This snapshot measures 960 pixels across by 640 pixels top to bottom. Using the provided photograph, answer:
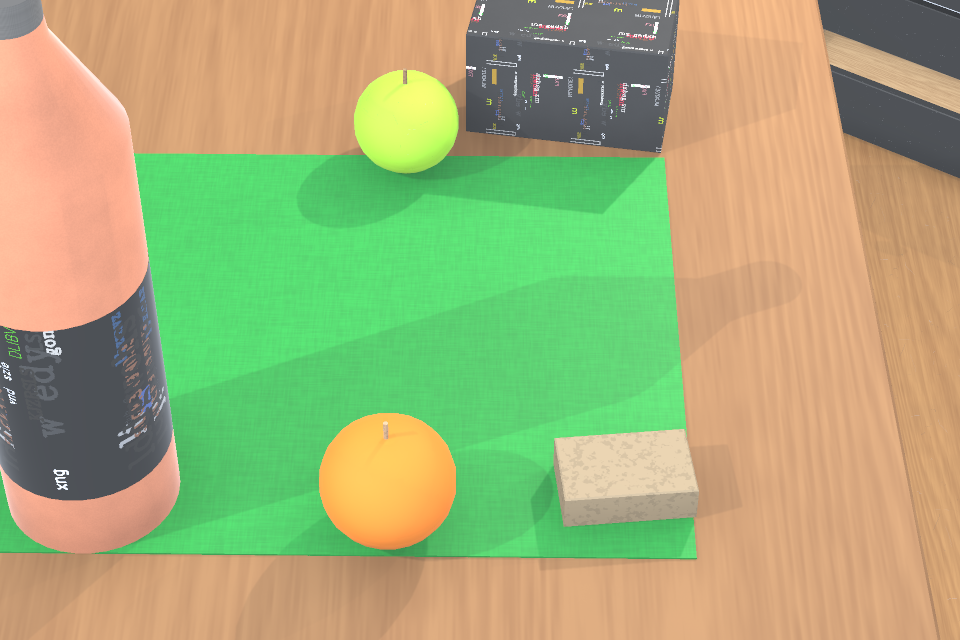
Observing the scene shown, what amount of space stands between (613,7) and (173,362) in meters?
0.34

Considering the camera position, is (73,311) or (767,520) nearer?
(73,311)

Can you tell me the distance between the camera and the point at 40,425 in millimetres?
1002

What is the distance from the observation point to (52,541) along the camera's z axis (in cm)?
106.3

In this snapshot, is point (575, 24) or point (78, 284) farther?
point (575, 24)

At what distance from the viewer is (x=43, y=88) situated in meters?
0.90

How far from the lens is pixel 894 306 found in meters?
2.40

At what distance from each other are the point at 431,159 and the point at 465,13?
0.18 meters

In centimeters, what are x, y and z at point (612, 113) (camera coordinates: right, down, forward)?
(7.9, -12.4, 127.8)

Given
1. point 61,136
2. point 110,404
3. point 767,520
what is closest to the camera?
point 61,136

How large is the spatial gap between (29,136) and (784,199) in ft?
1.71

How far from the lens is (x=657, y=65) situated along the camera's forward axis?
124.8 cm

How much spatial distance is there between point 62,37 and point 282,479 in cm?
41.7

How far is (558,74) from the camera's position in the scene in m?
1.26

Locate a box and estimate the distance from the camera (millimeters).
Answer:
[572, 70], 1261 millimeters

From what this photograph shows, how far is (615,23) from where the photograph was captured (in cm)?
126.4

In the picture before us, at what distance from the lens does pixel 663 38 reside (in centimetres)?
125.4

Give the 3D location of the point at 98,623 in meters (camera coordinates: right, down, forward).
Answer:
(-0.185, 0.147, 1.035)
